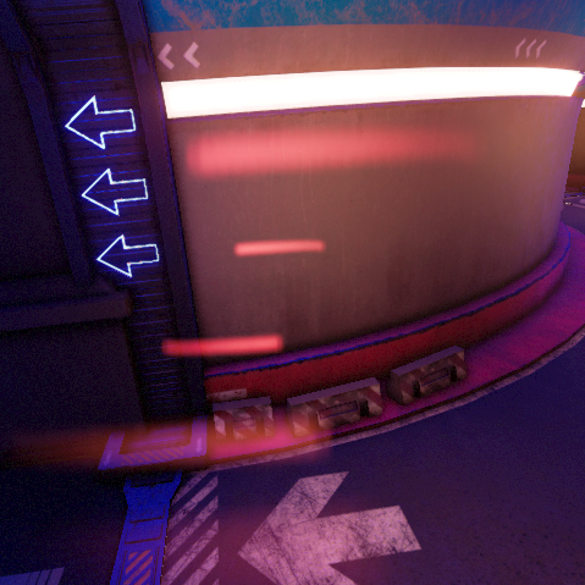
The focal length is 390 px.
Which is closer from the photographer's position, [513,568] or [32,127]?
[513,568]

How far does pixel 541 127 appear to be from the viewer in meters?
14.1

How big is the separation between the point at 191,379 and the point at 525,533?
7.53 metres

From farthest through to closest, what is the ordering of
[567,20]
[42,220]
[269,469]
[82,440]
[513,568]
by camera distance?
[567,20] > [82,440] > [269,469] > [42,220] > [513,568]

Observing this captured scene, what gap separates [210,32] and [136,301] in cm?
600

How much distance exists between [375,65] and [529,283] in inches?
408

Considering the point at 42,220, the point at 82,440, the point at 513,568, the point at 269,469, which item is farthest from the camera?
the point at 82,440

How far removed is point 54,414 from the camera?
931 cm

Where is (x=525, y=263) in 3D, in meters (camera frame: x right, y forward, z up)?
(8.94, 16.15, 1.15)

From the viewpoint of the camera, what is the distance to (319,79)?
31.0ft

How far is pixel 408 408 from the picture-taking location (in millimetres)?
10836

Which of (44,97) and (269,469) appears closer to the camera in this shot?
(44,97)

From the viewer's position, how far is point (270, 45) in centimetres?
814

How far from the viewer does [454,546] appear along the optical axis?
292 inches

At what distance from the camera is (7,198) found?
7.86 m

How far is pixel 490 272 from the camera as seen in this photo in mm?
14419

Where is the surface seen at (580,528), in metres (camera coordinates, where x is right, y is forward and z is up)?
(5.21, 7.75, -4.31)

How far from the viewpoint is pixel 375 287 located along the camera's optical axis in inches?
464

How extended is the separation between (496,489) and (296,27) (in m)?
10.4

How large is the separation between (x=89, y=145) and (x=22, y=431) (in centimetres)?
726

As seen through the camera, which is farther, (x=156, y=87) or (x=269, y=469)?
(x=269, y=469)

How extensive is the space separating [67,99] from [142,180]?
2.07 m

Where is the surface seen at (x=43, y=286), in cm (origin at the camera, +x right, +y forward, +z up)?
(-573, 844, 14)
